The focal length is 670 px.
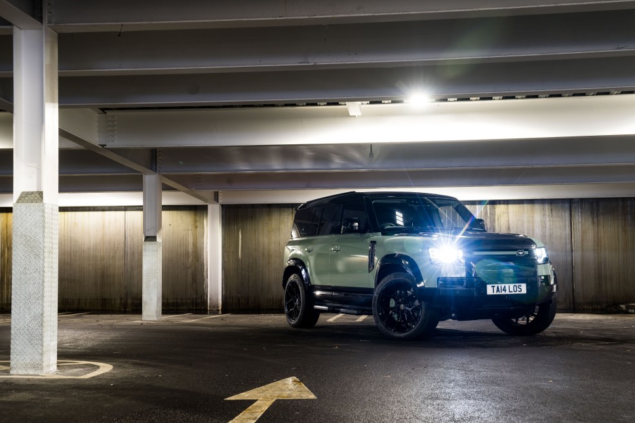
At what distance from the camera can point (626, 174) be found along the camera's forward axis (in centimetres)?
1929

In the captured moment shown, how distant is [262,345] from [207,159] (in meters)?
8.96

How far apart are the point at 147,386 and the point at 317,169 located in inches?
447

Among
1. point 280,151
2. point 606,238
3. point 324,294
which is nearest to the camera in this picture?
point 324,294

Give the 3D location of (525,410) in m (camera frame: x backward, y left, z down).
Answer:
(-4.85, -1.51, 1.44)

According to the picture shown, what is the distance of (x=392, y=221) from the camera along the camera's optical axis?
9.97m

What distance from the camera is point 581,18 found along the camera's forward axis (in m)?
8.91

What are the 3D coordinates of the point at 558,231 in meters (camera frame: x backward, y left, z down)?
(-22.31, -8.02, 0.68)

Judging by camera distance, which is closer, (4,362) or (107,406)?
(107,406)

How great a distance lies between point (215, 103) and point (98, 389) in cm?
658

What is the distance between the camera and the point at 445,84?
1103 centimetres

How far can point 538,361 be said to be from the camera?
724cm

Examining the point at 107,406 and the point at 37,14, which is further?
the point at 37,14

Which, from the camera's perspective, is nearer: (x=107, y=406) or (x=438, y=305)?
(x=107, y=406)

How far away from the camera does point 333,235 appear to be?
10806 millimetres

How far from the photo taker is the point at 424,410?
4816 millimetres

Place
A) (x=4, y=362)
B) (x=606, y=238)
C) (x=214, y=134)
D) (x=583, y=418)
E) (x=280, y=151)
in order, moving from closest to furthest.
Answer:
(x=583, y=418) < (x=4, y=362) < (x=214, y=134) < (x=280, y=151) < (x=606, y=238)

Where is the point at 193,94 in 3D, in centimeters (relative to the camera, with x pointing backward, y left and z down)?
(-1141, 212, -201)

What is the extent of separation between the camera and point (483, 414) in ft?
15.4

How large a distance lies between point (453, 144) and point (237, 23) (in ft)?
30.6

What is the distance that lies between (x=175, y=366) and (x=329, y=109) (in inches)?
325

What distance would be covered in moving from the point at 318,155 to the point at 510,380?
1124 cm

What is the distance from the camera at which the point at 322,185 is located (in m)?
20.4
